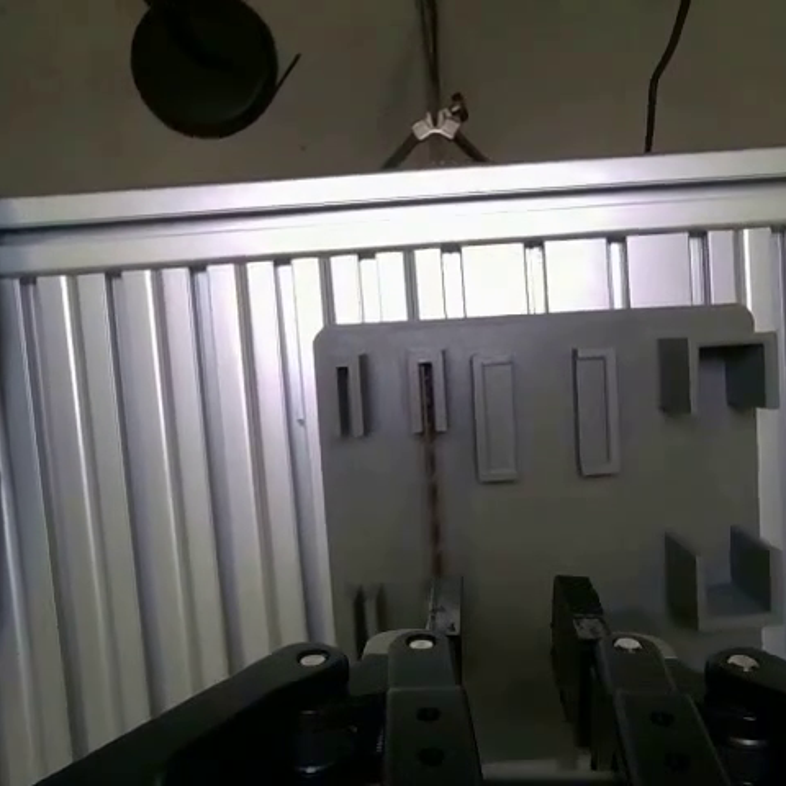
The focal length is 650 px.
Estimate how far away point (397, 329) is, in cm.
29.8
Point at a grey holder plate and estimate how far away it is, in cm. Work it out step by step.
Pixel: (598, 429)
Endpoints: (329, 548), (758, 523)
Apparent size = sqrt((758 - 329)^2 + (548 - 523)^2) = 430 px
Actual size ≈ 20.5 cm
Distance from the camera = focal length * actual size / apparent size = 650 * 20.5 / 430 = 31.0 cm
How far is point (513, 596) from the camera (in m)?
0.309
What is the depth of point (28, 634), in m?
0.309
